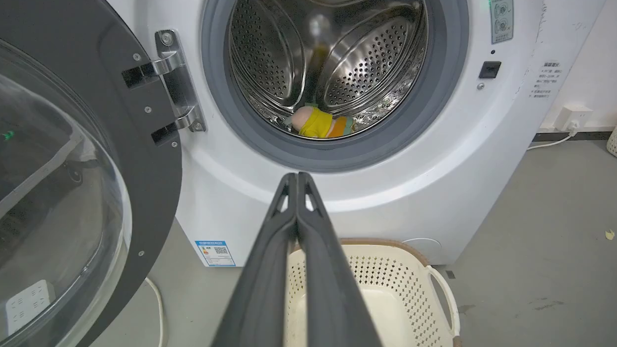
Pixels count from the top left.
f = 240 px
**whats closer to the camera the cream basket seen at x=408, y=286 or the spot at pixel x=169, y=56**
the spot at pixel x=169, y=56

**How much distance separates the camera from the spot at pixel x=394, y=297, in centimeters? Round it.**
roughly 55 centimeters

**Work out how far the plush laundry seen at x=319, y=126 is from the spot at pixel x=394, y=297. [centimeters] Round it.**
roughly 43 centimeters

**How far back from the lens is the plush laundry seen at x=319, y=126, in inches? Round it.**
roughly 22 inches

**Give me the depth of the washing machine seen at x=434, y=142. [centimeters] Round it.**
roughly 39 centimeters

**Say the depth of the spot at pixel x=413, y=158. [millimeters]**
roughly 409 millimeters

